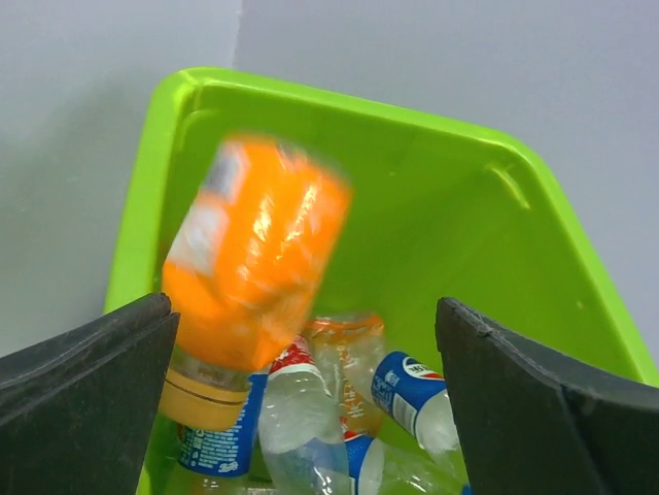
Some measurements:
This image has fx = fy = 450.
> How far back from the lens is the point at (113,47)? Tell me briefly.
Its depth is about 31.6 centimetres.
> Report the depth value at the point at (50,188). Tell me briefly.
Somewhere near 33.5 centimetres.
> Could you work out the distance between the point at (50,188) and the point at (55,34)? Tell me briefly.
roughly 12.1 centimetres
